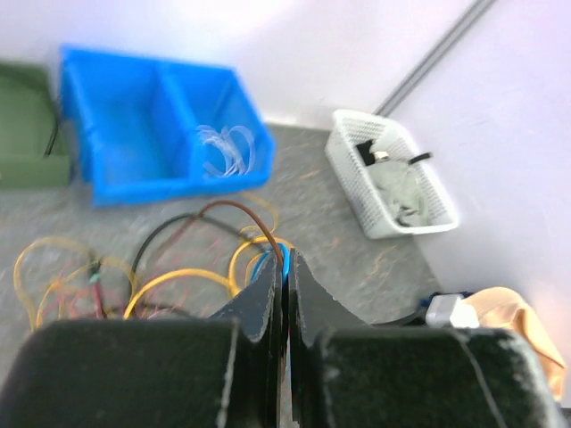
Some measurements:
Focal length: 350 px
Of the surface at [324, 176] and the surface at [180, 335], the one farther from the camera is the surface at [324, 176].
The estimated depth of the surface at [481, 155] from the camera is 804 mm.
Going straight from the surface at [180, 335] to the surface at [135, 143] covers 663 mm.
Weighing the surface at [101, 361] against the surface at [143, 101] for camera distance, the nearer is the surface at [101, 361].
distance from the surface at [542, 187] to the surface at [101, 361] is roughly 864 mm
The distance between the lens and the surface at [542, 187] is 708 mm.
The surface at [324, 176] lies at a distance from the surface at [143, 101] of about 428 mm.
